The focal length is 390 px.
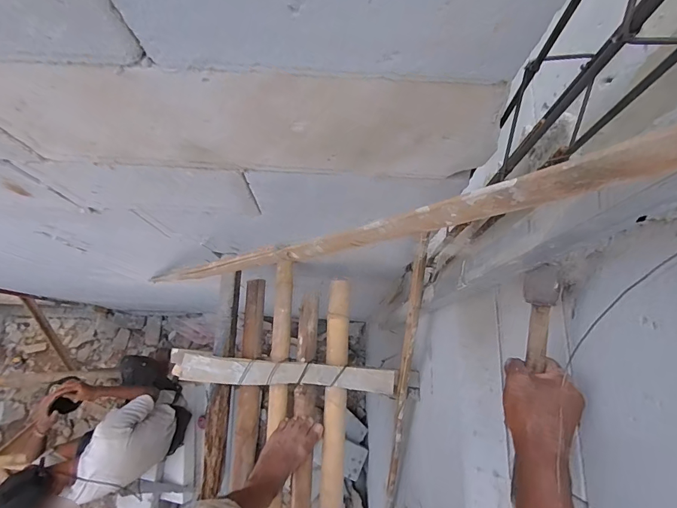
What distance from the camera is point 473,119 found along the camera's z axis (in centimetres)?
40.0

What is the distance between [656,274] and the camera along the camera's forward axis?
1.154 ft

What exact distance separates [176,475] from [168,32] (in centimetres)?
267.8

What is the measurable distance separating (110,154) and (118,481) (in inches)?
75.93

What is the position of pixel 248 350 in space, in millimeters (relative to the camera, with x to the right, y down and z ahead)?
(-241, 257, 1034)

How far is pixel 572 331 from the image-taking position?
0.47 metres

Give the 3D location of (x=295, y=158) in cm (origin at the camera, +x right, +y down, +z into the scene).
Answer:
(-5.8, -12.8, 50.9)

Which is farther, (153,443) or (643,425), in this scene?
(153,443)

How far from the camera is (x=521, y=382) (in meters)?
0.41

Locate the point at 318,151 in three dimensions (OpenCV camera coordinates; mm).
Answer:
(-26, -131, 489)

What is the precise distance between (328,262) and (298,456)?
57.6cm

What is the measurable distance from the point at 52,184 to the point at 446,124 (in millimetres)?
629

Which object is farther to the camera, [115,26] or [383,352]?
[383,352]

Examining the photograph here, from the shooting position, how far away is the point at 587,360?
444 mm

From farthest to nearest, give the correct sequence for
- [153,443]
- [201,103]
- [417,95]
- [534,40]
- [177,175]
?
[153,443], [177,175], [201,103], [417,95], [534,40]

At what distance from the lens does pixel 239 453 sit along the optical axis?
96.9 cm

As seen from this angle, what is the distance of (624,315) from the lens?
38.9 cm

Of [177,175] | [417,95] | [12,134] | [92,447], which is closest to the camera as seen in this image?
[417,95]

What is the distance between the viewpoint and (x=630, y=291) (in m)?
0.38

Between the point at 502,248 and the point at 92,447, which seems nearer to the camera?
the point at 502,248

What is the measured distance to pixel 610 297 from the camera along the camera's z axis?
410 mm

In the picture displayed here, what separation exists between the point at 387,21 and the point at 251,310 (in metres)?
0.88

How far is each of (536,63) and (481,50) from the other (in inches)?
4.91
